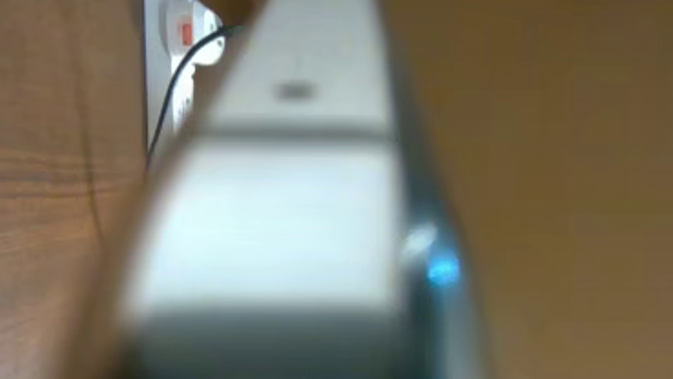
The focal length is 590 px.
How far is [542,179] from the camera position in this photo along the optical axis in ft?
2.82

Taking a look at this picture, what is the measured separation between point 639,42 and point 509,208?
0.945 feet

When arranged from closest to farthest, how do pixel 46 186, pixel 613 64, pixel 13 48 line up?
pixel 13 48 → pixel 46 186 → pixel 613 64

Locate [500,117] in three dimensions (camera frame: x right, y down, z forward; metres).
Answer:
(0.236, -0.102, 0.861)

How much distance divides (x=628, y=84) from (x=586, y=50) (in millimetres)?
77

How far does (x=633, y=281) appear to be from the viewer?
0.86 m

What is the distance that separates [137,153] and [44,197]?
140 millimetres

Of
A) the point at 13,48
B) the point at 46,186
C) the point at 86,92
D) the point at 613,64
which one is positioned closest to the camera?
the point at 13,48

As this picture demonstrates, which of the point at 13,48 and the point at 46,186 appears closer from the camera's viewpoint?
the point at 13,48

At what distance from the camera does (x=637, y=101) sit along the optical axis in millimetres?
840

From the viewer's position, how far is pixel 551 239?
86.7 centimetres

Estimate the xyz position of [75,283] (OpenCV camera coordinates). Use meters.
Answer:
(-0.180, 0.065, 0.405)

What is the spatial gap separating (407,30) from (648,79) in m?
0.34

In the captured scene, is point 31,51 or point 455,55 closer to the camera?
point 31,51

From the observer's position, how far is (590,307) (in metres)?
0.87

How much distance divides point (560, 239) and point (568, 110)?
18.6cm

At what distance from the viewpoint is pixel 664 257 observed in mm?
850

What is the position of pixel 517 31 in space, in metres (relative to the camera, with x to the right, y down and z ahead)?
(0.254, -0.221, 0.852)

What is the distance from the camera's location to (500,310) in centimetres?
88.6

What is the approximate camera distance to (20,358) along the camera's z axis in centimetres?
34.2

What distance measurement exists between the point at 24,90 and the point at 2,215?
77mm

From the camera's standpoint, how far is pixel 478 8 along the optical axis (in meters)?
0.86
